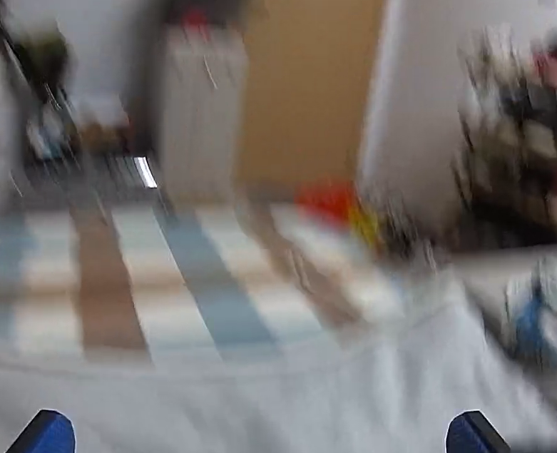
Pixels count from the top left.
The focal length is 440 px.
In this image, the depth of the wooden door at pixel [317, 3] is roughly 195.2 centimeters.
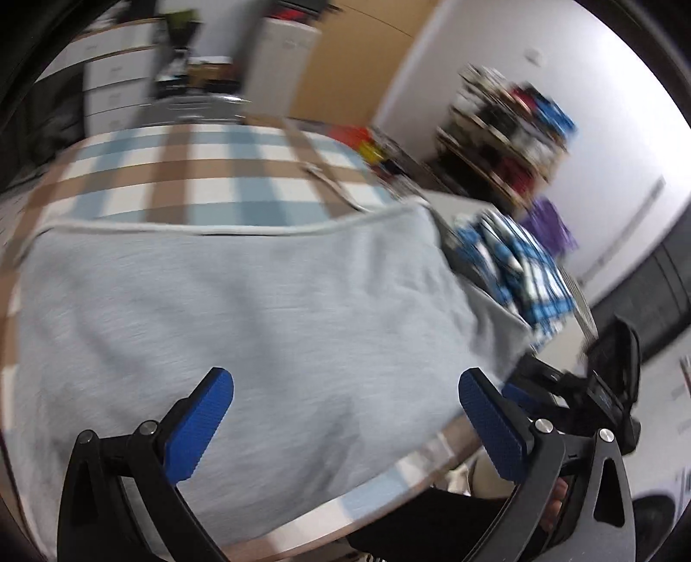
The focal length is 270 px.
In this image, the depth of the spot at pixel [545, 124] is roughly 82.8 centimeters.
